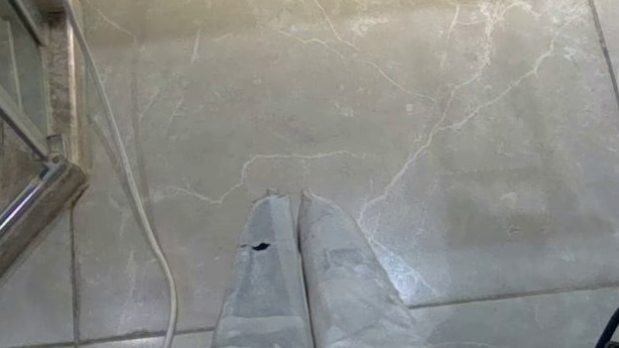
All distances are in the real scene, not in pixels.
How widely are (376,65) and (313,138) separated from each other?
10.8cm

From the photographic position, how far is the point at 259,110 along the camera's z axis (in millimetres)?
686

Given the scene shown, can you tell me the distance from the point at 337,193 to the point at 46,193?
0.275 metres

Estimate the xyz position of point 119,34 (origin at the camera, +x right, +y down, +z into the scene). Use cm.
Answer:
(-21.3, -15.2, 70.8)

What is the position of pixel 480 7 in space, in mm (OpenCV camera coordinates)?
(180, -176, 748)

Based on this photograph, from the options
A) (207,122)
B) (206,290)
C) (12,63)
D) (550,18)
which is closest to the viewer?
(12,63)

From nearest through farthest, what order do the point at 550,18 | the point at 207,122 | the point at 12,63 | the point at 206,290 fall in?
the point at 12,63 < the point at 206,290 < the point at 207,122 < the point at 550,18

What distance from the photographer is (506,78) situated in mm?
719

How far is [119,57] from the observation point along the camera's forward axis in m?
0.698

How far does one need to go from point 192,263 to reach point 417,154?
25.5cm

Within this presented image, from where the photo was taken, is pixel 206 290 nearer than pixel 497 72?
Yes

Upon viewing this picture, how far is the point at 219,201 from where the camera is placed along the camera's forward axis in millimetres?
646

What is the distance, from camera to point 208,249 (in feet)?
2.053

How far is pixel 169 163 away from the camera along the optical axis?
2.156 feet

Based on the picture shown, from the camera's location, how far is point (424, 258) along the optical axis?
640mm

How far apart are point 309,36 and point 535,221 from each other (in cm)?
30.3

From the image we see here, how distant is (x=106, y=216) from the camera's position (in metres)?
0.628

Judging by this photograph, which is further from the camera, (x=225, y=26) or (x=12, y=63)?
(x=225, y=26)

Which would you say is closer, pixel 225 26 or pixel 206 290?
pixel 206 290

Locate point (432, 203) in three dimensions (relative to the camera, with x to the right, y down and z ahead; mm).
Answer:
(118, 33, 662)

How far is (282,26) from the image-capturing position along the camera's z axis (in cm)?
72.4

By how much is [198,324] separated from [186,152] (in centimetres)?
18.1
